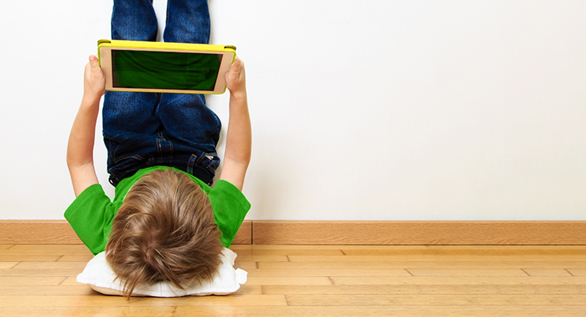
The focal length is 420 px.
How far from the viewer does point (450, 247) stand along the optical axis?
3.85ft

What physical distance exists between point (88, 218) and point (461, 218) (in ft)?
3.22

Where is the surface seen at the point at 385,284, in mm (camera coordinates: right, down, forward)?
(181, 246, 822)

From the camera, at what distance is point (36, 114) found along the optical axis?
1.12 meters

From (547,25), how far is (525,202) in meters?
0.52

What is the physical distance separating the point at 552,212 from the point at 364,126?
62cm

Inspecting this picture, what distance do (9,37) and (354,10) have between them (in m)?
0.92

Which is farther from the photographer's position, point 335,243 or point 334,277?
point 335,243

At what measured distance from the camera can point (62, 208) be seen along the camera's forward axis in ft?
3.75

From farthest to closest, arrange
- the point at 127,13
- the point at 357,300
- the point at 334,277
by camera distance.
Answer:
the point at 127,13, the point at 334,277, the point at 357,300

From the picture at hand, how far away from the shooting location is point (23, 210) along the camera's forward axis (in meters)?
1.14

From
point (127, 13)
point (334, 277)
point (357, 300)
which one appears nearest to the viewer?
point (357, 300)

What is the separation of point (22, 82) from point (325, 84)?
2.64 ft

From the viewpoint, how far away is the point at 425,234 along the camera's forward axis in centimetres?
120

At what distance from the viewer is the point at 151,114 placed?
3.61 feet

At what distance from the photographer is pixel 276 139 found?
1.18 metres

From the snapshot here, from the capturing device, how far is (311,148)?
1.19 meters

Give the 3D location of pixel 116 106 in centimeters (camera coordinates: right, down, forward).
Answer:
(-43, -13, 104)

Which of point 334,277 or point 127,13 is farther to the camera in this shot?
point 127,13

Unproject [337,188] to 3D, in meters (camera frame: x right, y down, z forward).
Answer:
(0.13, 0.09, 1.20)

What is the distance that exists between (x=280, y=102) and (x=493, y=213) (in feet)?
2.30

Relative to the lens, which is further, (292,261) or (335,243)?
(335,243)

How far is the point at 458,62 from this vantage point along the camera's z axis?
3.97 ft
